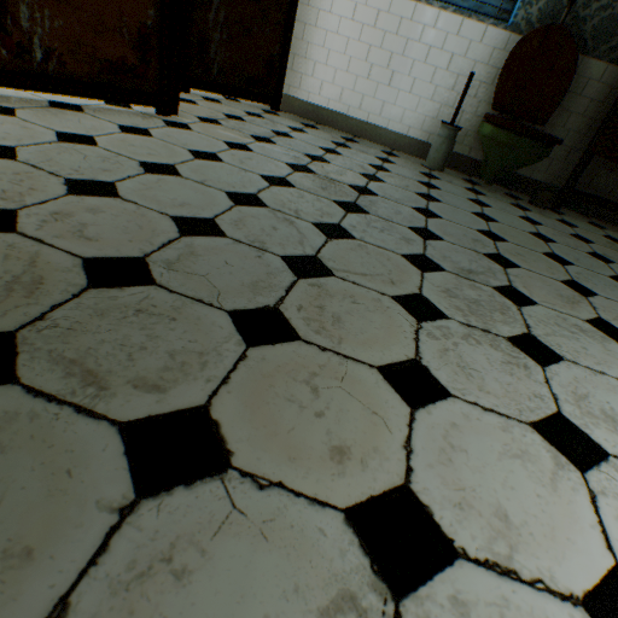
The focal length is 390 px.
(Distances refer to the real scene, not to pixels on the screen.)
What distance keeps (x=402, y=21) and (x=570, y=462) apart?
158 inches

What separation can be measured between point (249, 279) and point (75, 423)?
0.63m

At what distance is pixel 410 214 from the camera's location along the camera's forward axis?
2238 millimetres

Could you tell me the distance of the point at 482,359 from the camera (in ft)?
3.71

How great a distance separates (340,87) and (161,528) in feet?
14.0

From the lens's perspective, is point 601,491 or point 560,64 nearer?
point 601,491

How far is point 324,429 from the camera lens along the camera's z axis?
0.77m

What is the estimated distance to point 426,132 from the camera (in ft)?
12.8

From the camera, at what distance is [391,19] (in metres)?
3.60

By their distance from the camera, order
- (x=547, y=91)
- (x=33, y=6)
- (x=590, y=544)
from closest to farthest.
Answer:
(x=590, y=544) < (x=33, y=6) < (x=547, y=91)

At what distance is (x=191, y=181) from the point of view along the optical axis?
1.76 metres

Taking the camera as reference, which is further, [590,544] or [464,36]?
[464,36]

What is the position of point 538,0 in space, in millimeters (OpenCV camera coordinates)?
(1911, -2542, 3254)

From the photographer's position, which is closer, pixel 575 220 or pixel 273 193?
pixel 273 193

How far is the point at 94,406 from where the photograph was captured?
69 centimetres

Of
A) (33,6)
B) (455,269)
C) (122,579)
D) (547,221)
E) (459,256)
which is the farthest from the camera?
(547,221)

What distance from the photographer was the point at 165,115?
2.64m

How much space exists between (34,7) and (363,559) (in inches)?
106

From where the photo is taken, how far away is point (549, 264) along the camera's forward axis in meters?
2.11

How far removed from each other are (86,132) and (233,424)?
1867 mm

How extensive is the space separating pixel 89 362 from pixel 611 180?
15.1 ft

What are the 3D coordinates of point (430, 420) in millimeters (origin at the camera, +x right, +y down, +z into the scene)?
(279, 257, 859)

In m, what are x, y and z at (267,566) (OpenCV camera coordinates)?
(-0.06, 0.37, 0.53)
